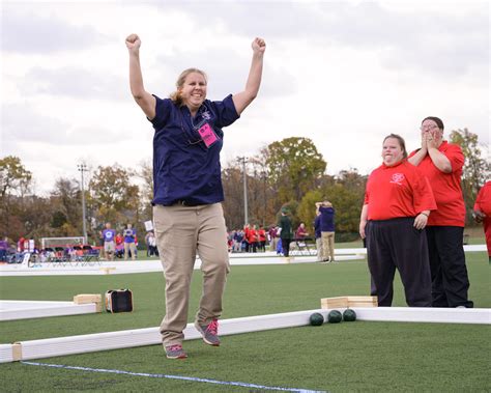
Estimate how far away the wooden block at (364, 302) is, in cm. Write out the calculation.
Opposite edges: (347, 301), (377, 301)
Actual span ≈ 29.9 cm
Span in the image = 377 − 347 = 30 px
Focal length ≈ 830 px
Depth = focal length × actual span ÷ span in the image = 830 × 29.9 ÷ 30 = 827.2 cm
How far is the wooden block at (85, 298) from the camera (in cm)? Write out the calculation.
Opposite edges: (73, 298), (101, 298)
Actual span ≈ 35.5 cm
Span in the image = 101 − 73 = 28 px
Depth = focal length × actual span ÷ span in the image = 830 × 35.5 ÷ 28 = 1052.3 cm
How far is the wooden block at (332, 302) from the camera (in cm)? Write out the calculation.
Opposite edges: (320, 304), (347, 302)
Actual span ≈ 27.2 cm
Span in the image = √((347 − 320)² + (304 − 302)²) = 27 px
Depth = focal length × actual span ÷ span in the image = 830 × 27.2 ÷ 27 = 836.1 cm
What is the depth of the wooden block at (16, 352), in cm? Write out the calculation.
Opposite edges: (16, 342), (17, 361)
Actual span ≈ 13.6 cm
Span in the image = √((17 − 16)² + (361 − 342)²) = 19 px
Depth = focal length × actual span ÷ span in the image = 830 × 13.6 ÷ 19 = 594.1 cm
